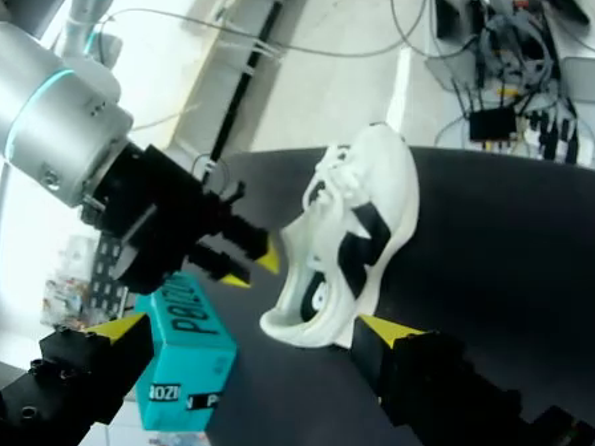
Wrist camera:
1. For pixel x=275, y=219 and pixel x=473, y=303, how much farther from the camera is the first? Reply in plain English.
Seen from the camera, pixel x=275, y=219 lies further off than pixel x=473, y=303 by about 32.1 centimeters.
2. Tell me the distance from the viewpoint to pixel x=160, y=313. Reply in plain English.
Looking through the camera, pixel x=160, y=313 is about 52.1 centimeters away.
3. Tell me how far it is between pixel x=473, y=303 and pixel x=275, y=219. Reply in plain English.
Between pixel x=473, y=303 and pixel x=275, y=219, the distance is 40.1 centimeters.
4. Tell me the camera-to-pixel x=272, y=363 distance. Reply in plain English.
The camera sees pixel x=272, y=363 at a depth of 43.9 centimeters.
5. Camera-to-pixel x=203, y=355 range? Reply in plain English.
From the lens, pixel x=203, y=355 is about 47.9 centimeters away.
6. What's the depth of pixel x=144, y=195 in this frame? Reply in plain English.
The distance between the lens and pixel x=144, y=195 is 18.6 centimeters.
